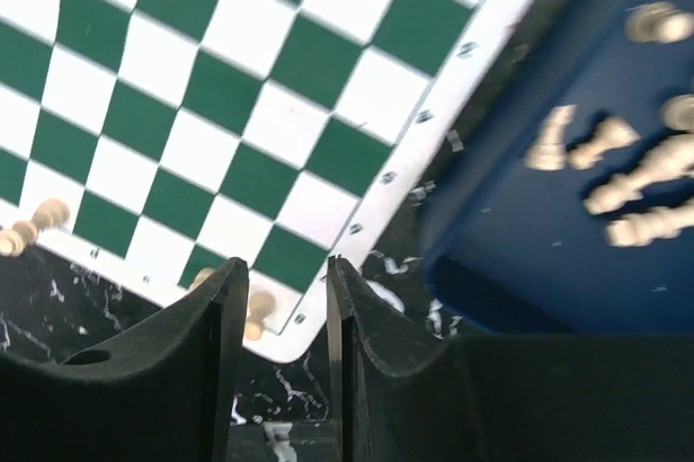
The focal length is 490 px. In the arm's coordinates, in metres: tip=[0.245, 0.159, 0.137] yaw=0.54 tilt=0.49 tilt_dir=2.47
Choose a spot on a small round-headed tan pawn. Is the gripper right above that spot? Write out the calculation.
Small round-headed tan pawn: pixel (260, 301)
Going straight down, the gripper lands at: (333, 151)
Error right in the image: about -0.044 m
Error up in the image: about -0.098 m
Image right, in the arm's axes = (cos(yaw), sin(yaw)) = (cos(0.54), sin(0.54)) = (0.858, 0.514)
Image up, in the arm's axes = (-sin(yaw), cos(yaw)) = (-0.514, 0.858)
Move = error right * image right + error up * image up = -0.044 * (0.858, 0.514) + (-0.098) * (-0.514, 0.858) = (0.013, -0.107) m
Target = tip + move = (0.245, 0.159) + (0.013, -0.107) = (0.258, 0.052) m
Distance to move = sqrt(0.013^2 + (-0.107)^2) = 0.108 m
Lined up (within 0.02 m)? 0.108 >= 0.02, so no
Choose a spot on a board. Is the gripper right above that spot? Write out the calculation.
Board: pixel (204, 85)
Going straight down, the gripper lands at: (333, 151)
Error right in the image: about -0.068 m
Error up in the image: about 0.033 m
Image right, in the arm's axes = (cos(yaw), sin(yaw)) = (cos(0.54), sin(0.54)) = (0.858, 0.514)
Image up, in the arm's axes = (-sin(yaw), cos(yaw)) = (-0.514, 0.858)
Move = error right * image right + error up * image up = -0.068 * (0.858, 0.514) + 0.033 * (-0.514, 0.858) = (-0.075, -0.007) m
Target = tip + move = (0.245, 0.159) + (-0.075, -0.007) = (0.170, 0.152) m
Distance to move = sqrt((-0.075)^2 + (-0.007)^2) = 0.075 m
Lined up (within 0.02 m)? 0.075 >= 0.02, so no
